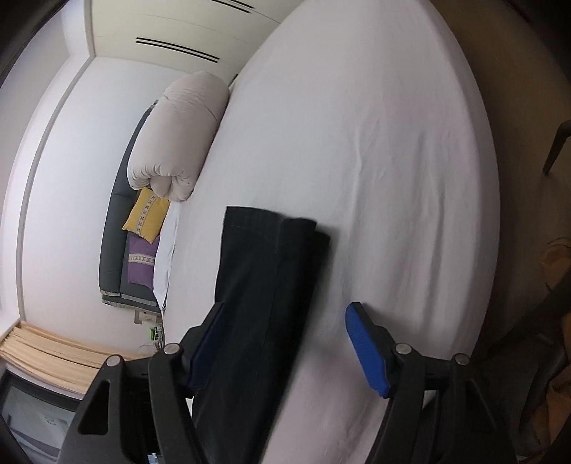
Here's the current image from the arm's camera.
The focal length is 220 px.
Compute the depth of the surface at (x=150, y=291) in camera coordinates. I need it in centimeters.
I'd say 142.1 cm.
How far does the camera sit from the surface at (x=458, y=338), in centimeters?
Close to 8.3 cm.
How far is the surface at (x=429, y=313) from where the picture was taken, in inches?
Maybe 4.0 in.
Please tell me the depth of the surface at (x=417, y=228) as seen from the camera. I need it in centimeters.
The surface at (x=417, y=228) sits about 11.1 cm away.
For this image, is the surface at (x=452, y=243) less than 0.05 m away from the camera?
Nope.
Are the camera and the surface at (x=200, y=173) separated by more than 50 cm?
Yep.
